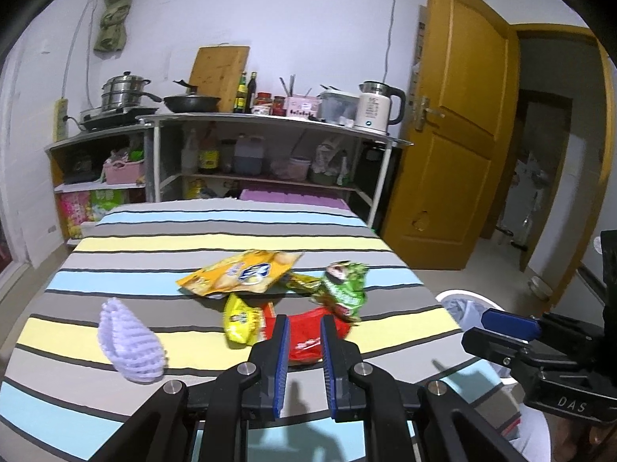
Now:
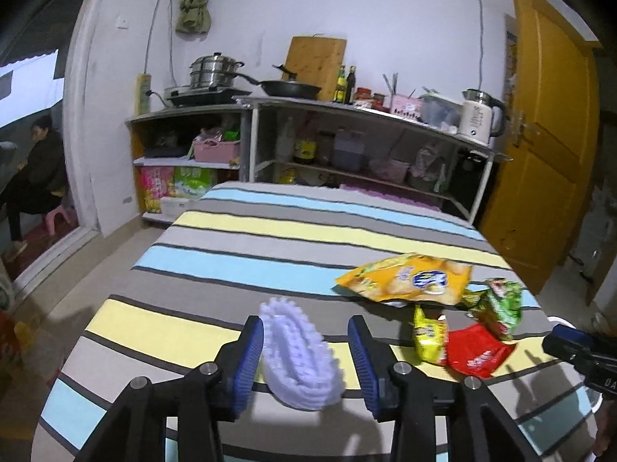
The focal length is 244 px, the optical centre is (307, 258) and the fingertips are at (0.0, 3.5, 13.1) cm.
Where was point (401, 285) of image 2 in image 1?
[228, 280]
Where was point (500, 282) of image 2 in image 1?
[340, 265]
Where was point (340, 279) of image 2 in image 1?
[181, 281]
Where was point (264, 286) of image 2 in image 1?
[127, 293]
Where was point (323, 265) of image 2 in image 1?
[176, 270]
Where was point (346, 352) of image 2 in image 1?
[174, 340]
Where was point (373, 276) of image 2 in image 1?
[208, 274]
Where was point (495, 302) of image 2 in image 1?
[331, 285]
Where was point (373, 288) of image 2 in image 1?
[205, 285]
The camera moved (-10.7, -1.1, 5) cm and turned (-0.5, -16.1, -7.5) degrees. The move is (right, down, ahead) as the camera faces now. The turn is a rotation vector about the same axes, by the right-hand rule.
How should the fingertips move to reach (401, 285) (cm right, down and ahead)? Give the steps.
Match in image 1: (228, 280)
Lens distortion: too large to triangulate
Depth by eye ≈ 22.4 cm
Right of the camera ≈ 9.2 cm
Down from the camera ≈ 2.7 cm
Offset = (right, down, depth) - fingertips = (9.2, 2.7, 22.4) - (0.0, 3.5, 13.1) = (9.2, -0.8, 9.3) cm
Between the fingers? no
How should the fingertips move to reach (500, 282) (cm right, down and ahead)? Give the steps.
Match in image 1: (340, 265)
Lens distortion: too large to triangulate
Depth by eye ≈ 21.3 cm
Right of the camera ≈ 22.0 cm
Down from the camera ≈ 2.8 cm
Offset = (right, down, depth) - fingertips = (22.0, 2.8, 21.3) - (0.0, 3.5, 13.1) = (22.0, -0.7, 8.2) cm
Between the fingers? no
